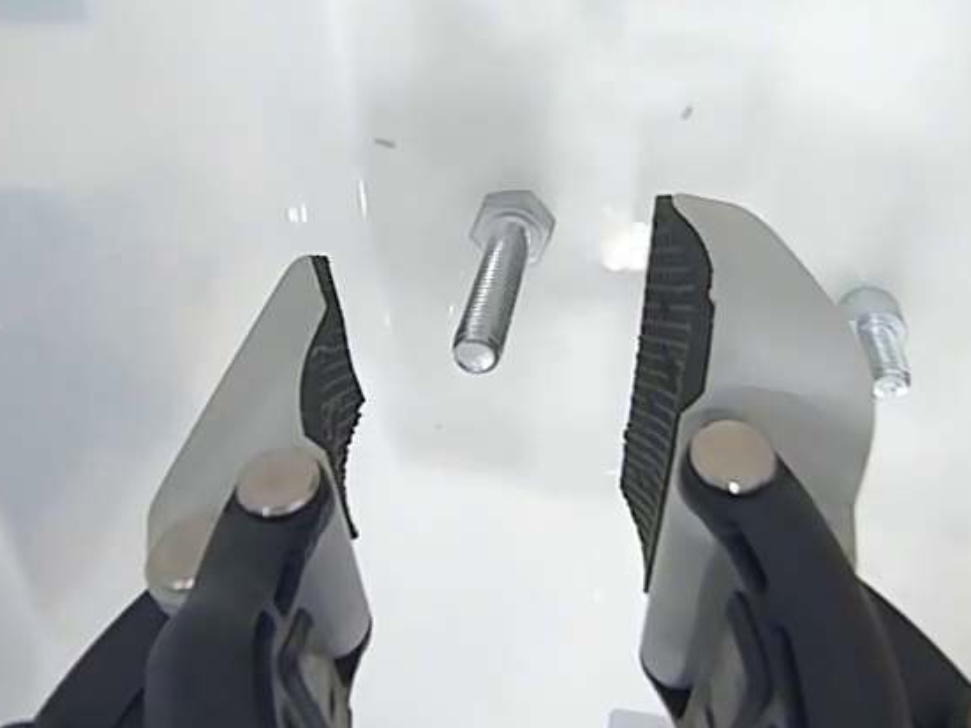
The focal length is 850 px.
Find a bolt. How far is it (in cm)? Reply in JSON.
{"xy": [887, 323], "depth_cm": 15.6}
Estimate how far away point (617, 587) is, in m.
0.219
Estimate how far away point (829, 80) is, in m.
0.138
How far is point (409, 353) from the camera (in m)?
0.181
